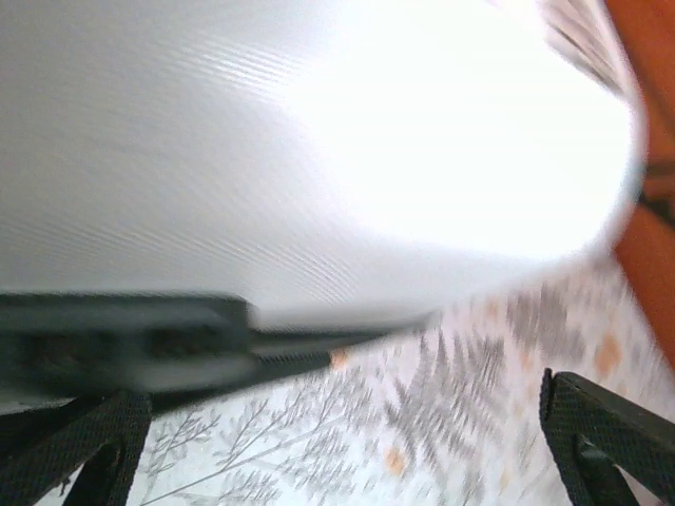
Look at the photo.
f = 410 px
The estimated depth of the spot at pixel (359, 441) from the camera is 25.7 cm.
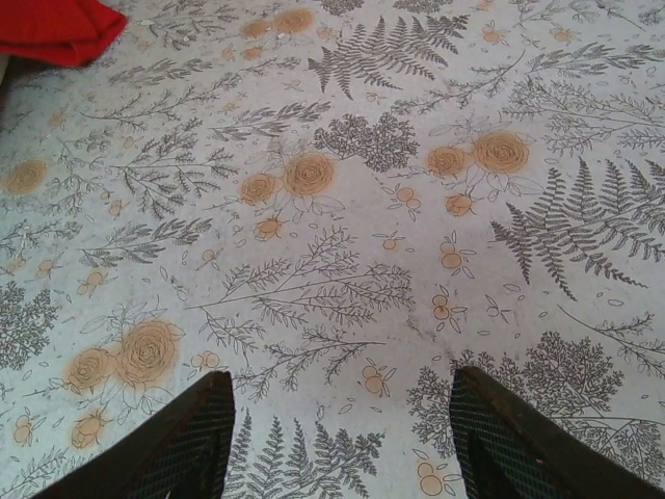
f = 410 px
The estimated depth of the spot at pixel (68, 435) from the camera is 25.0 cm.
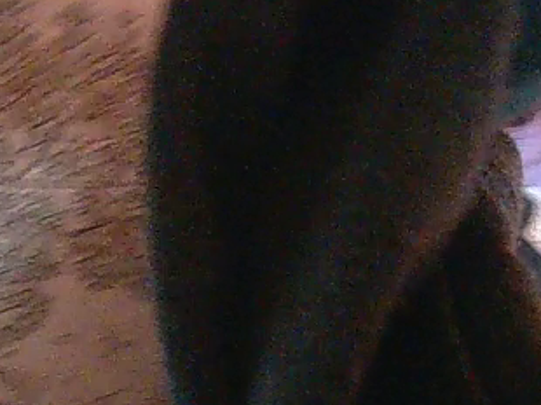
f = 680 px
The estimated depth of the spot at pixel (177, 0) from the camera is 17.0 cm.
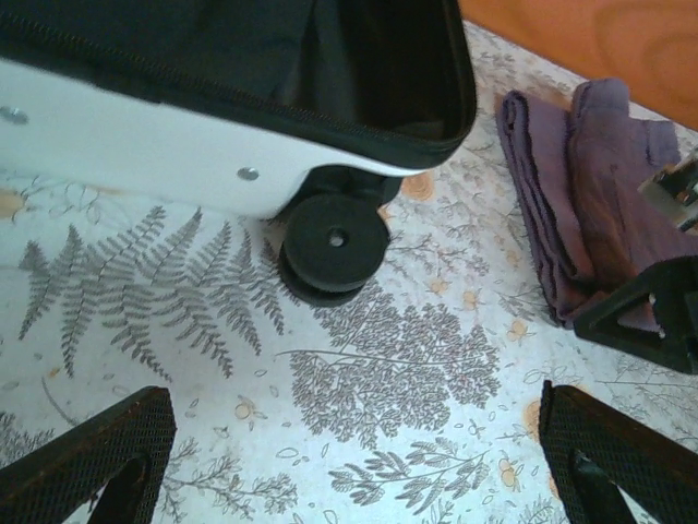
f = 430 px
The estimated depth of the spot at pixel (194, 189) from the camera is 23.6 cm.
